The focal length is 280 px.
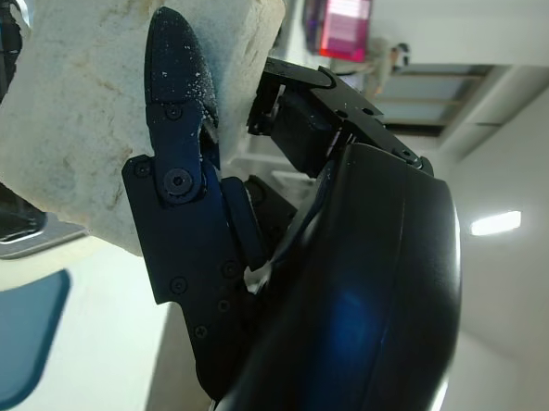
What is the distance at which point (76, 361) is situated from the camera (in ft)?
1.233

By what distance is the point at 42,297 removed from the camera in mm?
319

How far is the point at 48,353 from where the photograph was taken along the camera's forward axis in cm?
33.2

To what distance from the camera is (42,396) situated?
1.084 ft

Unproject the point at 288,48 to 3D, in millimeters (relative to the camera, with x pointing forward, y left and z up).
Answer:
(1121, -57, 627)

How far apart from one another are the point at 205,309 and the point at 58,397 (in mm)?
458

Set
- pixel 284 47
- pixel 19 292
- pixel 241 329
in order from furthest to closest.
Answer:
pixel 284 47 > pixel 19 292 > pixel 241 329

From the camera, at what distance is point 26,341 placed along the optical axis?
305mm

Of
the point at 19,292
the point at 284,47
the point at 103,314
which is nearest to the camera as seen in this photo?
the point at 19,292

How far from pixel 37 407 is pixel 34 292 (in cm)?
15.5

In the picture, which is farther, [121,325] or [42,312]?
[121,325]

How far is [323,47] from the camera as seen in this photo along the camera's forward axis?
143.4cm

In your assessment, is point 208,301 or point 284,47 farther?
point 284,47

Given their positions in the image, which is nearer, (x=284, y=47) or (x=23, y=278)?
(x=23, y=278)

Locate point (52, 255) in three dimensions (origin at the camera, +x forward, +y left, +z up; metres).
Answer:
(0.167, 0.139, -0.032)

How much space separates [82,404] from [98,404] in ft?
0.131

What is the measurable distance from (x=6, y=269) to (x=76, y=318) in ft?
0.918

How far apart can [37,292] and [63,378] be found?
139mm

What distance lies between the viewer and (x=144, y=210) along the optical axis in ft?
0.244

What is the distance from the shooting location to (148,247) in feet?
0.240

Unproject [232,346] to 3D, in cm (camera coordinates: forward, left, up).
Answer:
(7.0, 1.1, -3.6)

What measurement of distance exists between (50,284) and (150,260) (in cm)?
36.1

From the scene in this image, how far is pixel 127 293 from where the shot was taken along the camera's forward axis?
1.505ft
